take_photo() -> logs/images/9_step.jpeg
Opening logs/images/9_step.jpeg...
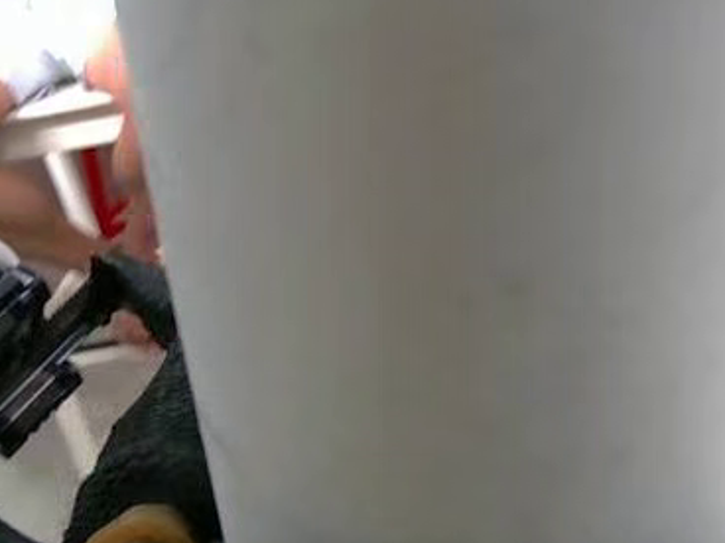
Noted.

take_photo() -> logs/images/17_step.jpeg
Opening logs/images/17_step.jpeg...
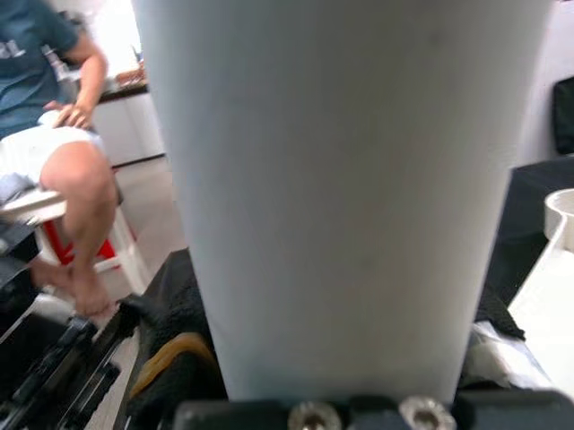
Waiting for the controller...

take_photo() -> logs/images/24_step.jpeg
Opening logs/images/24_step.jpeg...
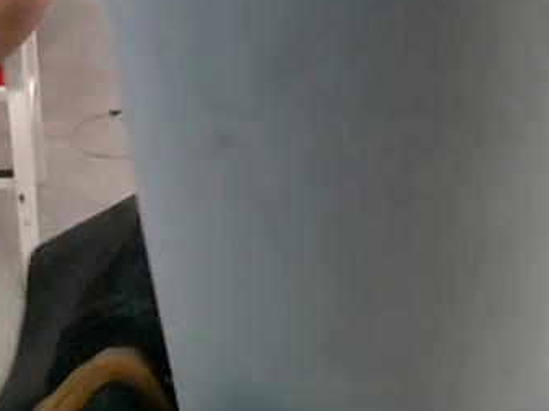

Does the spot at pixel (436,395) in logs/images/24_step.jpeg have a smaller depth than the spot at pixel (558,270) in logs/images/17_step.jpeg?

yes

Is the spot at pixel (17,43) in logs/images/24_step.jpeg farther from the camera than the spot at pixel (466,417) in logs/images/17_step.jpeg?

yes

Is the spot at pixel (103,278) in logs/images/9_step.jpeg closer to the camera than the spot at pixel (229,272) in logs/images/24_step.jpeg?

no

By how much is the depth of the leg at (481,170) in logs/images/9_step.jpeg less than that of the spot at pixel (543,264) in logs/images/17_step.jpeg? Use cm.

26.5 cm

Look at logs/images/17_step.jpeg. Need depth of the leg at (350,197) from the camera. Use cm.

4.7 cm

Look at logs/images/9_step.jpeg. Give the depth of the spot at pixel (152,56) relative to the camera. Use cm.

5.3 cm

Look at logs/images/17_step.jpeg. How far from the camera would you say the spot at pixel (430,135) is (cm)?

4.4 cm

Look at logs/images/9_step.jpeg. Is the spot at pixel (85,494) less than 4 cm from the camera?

no

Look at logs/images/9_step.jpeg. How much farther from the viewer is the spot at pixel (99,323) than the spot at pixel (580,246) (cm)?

21.7 cm

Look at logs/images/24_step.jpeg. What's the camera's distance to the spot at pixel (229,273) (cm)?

6.2 cm

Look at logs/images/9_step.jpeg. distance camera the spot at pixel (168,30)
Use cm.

5.1 cm

